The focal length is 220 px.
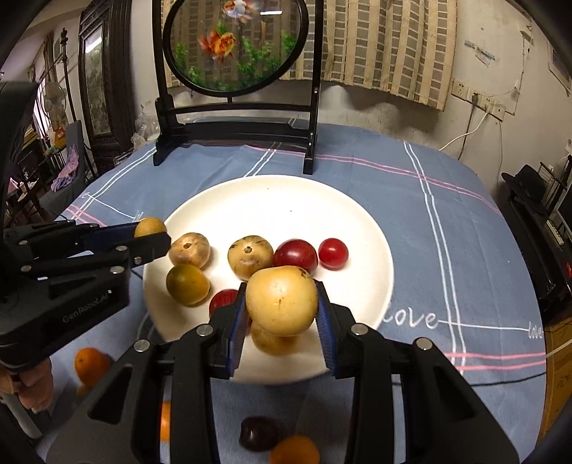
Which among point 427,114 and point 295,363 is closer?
point 295,363

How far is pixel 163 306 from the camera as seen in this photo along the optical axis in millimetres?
176

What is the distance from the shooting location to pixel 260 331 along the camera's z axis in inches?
6.13

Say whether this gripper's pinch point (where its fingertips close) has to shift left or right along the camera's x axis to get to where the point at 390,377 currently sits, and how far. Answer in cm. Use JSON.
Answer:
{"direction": "right", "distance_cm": 3.2}

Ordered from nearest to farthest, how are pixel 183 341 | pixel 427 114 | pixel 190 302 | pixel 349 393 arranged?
1. pixel 183 341
2. pixel 349 393
3. pixel 190 302
4. pixel 427 114

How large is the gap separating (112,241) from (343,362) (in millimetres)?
162

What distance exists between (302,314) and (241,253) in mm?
123

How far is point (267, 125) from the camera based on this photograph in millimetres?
406

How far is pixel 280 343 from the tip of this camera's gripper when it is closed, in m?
0.050

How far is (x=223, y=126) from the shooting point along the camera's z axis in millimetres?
422

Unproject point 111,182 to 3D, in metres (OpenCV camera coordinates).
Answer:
(-0.373, -0.111, 0.360)

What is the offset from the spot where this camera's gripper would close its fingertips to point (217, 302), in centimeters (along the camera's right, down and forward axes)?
(-5.3, 1.8, 3.4)

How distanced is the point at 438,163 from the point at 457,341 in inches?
16.15

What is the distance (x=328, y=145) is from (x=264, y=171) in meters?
0.169

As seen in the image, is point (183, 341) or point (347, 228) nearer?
point (183, 341)

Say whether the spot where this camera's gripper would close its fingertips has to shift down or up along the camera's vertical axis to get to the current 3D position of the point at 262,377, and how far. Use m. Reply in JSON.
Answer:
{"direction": "down", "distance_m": 0.066}

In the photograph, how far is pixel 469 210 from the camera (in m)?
0.288

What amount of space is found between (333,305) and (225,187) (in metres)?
0.238

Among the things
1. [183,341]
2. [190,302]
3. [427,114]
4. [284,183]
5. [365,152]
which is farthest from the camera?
[427,114]

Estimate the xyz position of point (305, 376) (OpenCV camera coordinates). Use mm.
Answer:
(16, 101, 130)

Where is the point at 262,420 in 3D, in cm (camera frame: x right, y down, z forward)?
(-1.5, 14.4, 12.3)

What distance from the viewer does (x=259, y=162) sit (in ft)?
1.333

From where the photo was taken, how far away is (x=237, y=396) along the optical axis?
0.468 feet

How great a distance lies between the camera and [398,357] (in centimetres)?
6.5

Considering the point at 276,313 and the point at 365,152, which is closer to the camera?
the point at 276,313

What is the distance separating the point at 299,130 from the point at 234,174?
0.513 ft

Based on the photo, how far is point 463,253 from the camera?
0.229 meters
